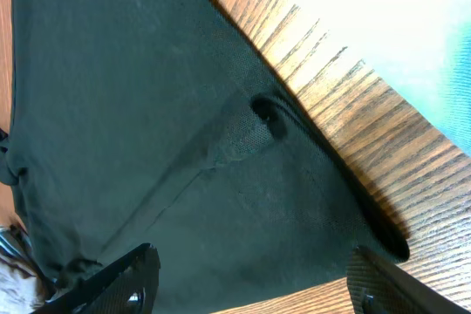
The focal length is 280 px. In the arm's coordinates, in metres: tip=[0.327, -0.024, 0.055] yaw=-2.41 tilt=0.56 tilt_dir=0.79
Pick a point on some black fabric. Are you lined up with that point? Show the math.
Black fabric: at (170, 155)
Where the gripper would land: (320, 176)
Gap right in the image ≈ -0.114 m
Gap up in the image ≈ -0.020 m (measured parallel to the ground, though from here the point appears above the landing spot)
Image right, in the arm's axes = (cos(yaw), sin(yaw)) = (cos(-2.41), sin(-2.41)) = (-0.744, -0.668)
Image up, in the arm's axes = (-sin(yaw), cos(yaw)) = (0.668, -0.744)
Move = gap right · image right + gap up · image up = -0.114 · (-0.744, -0.668) + (-0.020) · (0.668, -0.744) = (0.071, 0.091) m
Goal = tip + move = (0.327, -0.024) + (0.071, 0.091) = (0.398, 0.067) m
Distance to move = √(0.071² + 0.091²) = 0.115 m
Lined up (within 0.02 m)? 0.115 ≥ 0.02, so no
